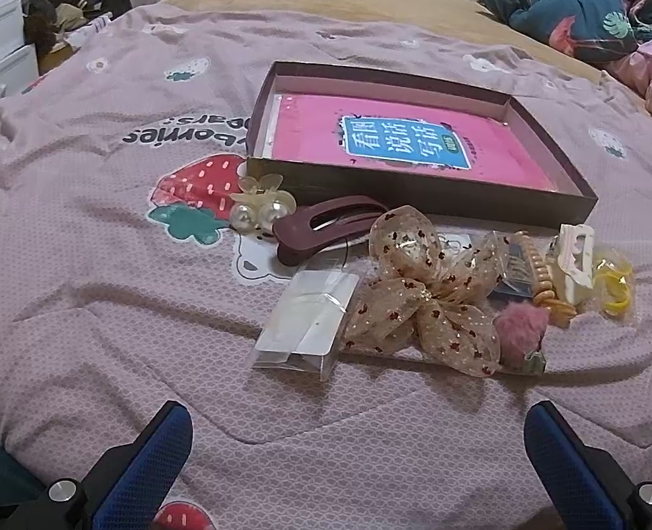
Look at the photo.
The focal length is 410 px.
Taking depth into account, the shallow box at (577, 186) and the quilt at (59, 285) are 17.4 inches apart.
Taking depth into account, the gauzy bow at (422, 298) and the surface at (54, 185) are 12.6 inches apart.
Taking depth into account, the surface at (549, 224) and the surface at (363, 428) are 9.9 inches apart.
